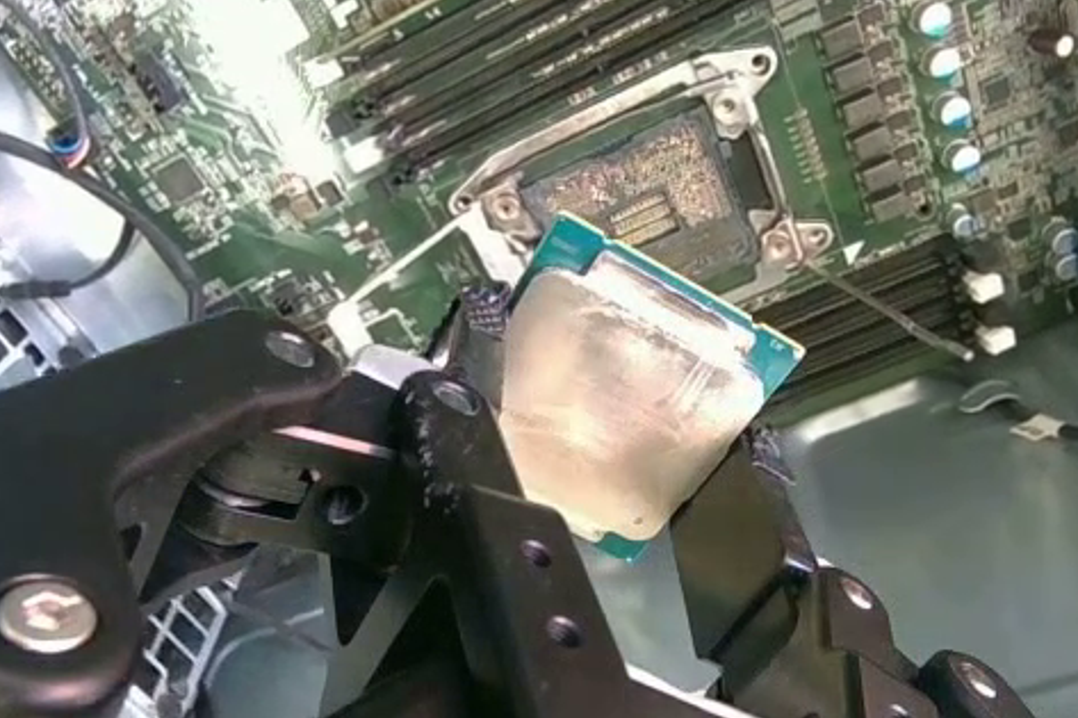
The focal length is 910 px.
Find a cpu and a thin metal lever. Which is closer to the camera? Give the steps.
Cpu: pixel (632, 400), depth ~ 14.4 cm
Thin metal lever: pixel (910, 327), depth ~ 29.3 cm
Compare the depths: 14.4 < 29.3
Closer to the camera: cpu
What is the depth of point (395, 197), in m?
0.27
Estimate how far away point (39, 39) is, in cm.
24.8
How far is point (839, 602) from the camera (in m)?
0.12
